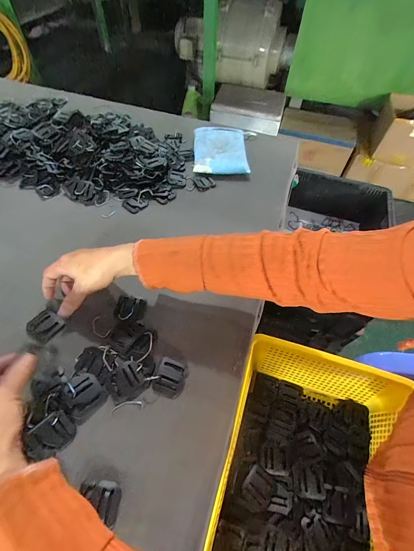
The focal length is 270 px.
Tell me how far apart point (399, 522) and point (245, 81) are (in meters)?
2.095

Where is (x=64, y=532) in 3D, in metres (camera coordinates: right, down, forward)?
(-0.095, 0.171, 0.182)

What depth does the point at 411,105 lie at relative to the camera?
1693 millimetres

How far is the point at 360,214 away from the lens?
75.5 cm

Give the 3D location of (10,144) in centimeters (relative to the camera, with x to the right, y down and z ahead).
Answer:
(-41.5, -27.8, 57.6)

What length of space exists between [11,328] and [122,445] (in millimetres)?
227

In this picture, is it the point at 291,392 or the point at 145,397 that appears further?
the point at 291,392

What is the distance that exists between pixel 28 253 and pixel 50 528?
0.398 meters

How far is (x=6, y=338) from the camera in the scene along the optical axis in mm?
370

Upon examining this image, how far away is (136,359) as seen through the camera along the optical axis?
0.348m

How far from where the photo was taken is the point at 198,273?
1.046ft

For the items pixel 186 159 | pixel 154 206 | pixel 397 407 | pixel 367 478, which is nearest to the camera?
pixel 367 478

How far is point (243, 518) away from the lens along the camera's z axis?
1.153ft

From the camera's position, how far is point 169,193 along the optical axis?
539 mm

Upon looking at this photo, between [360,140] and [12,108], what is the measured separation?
1.722 metres

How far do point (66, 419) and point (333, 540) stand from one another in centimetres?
36.4

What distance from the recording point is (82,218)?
1.646ft

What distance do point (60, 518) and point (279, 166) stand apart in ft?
2.467

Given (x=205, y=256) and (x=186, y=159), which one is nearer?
(x=205, y=256)

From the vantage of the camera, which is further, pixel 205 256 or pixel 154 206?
pixel 154 206

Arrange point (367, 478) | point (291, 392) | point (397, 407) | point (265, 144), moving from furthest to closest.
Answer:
point (265, 144)
point (291, 392)
point (397, 407)
point (367, 478)

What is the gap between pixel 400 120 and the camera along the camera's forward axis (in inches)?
55.60

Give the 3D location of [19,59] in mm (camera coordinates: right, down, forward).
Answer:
(-1112, -1277, 1617)
